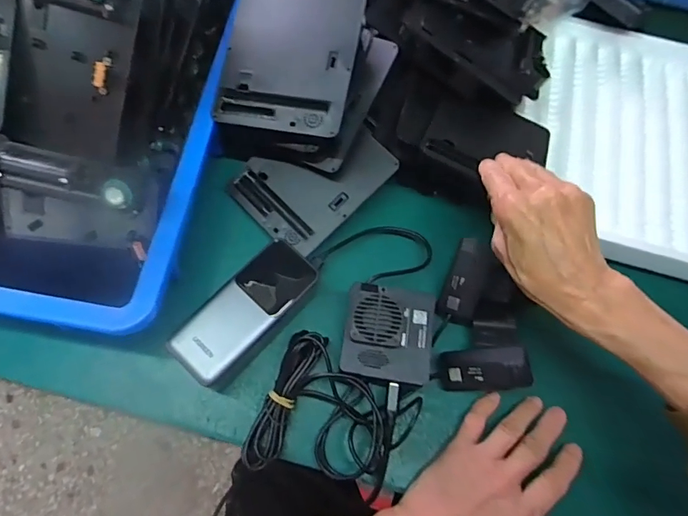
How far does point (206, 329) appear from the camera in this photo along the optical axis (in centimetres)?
35.3

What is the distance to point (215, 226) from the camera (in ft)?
1.43

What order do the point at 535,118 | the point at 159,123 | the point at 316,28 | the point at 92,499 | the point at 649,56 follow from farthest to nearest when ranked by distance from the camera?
the point at 92,499 → the point at 649,56 → the point at 535,118 → the point at 316,28 → the point at 159,123

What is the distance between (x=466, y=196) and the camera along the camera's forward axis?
1.462ft

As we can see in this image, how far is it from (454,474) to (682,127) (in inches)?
17.47

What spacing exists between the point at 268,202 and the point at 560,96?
0.35m

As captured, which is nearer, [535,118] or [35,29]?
[35,29]

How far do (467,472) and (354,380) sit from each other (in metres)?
0.11

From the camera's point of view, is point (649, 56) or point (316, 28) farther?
point (649, 56)

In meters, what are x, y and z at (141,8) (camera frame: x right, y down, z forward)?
(-0.135, -0.166, 0.296)

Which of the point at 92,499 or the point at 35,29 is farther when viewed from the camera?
the point at 92,499

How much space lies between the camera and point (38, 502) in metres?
1.00

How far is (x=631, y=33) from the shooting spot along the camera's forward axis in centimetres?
54.2

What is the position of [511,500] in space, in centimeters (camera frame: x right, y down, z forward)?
(12.3, 17.9, 34.1)

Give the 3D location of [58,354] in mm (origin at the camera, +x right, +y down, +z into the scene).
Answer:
(-243, 82, 374)

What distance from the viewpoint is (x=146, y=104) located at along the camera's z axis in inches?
13.18

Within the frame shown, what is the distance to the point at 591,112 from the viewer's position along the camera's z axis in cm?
50.0

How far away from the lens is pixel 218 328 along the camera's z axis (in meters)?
0.35

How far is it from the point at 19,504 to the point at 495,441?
1.14 m

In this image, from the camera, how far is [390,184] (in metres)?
0.49

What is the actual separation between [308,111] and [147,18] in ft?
0.44

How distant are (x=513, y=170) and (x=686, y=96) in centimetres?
31.8

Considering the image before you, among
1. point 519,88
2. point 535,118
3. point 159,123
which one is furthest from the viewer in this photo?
point 535,118
